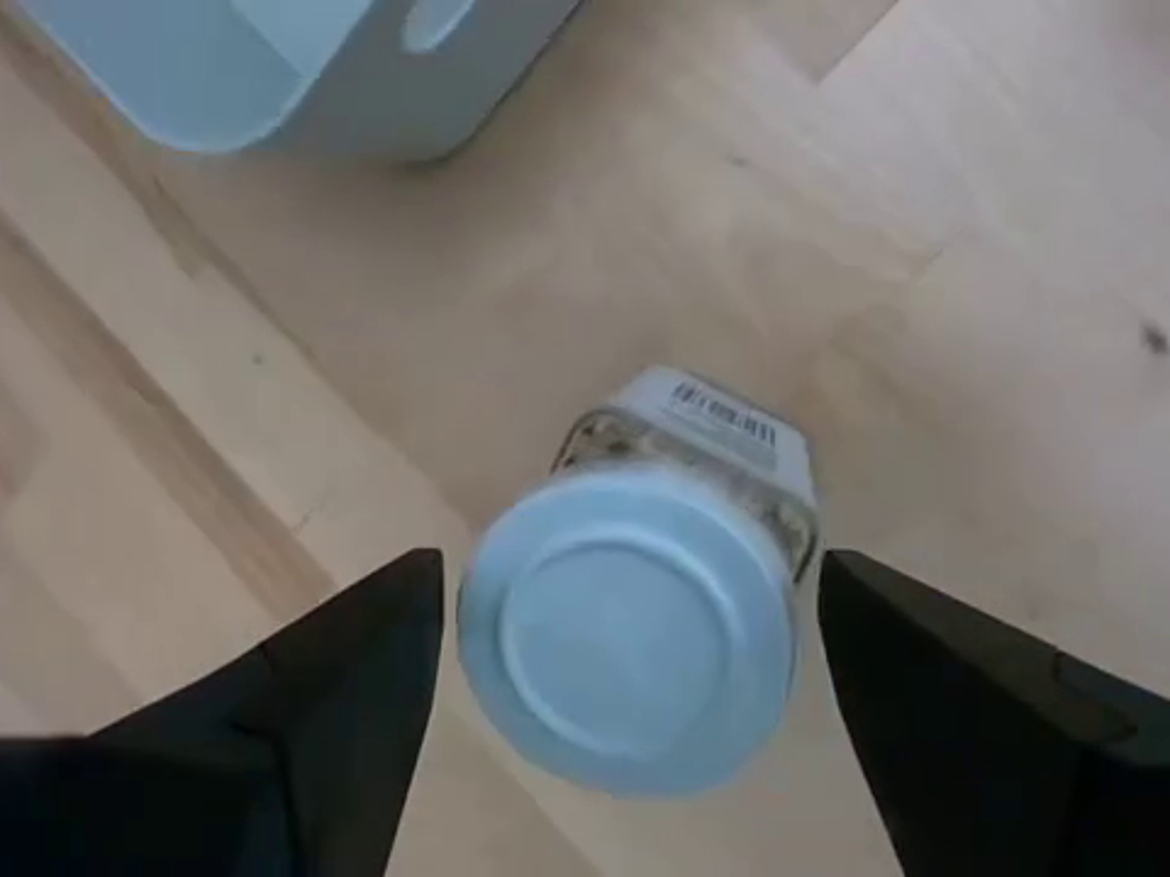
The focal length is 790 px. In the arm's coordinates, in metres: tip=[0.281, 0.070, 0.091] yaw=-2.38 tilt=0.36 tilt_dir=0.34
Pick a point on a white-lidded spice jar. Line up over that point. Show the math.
White-lidded spice jar: pixel (627, 637)
Going straight down, the gripper lands at: (634, 576)
Gap right in the picture ≈ 0.002 m
Gap up in the picture ≈ -0.003 m
Picture right, in the arm's axes = (cos(yaw), sin(yaw)) = (cos(-2.38), sin(-2.38)) = (-0.724, -0.690)
Picture up, in the arm's axes = (-sin(yaw), cos(yaw)) = (0.690, -0.724)
Move = gap right · picture right + gap up · picture up = 0.002 · (-0.724, -0.690) + (-0.003) · (0.690, -0.724) = (-0.004, 0.001) m
New position = tip + move = (0.281, 0.070) + (-0.004, 0.001) = (0.277, 0.071) m
Distance to move = √((-0.004)² + 0.001²) = 0.004 m
Lined up before moving (within 0.02 m)? 0.004 < 0.02, so yes
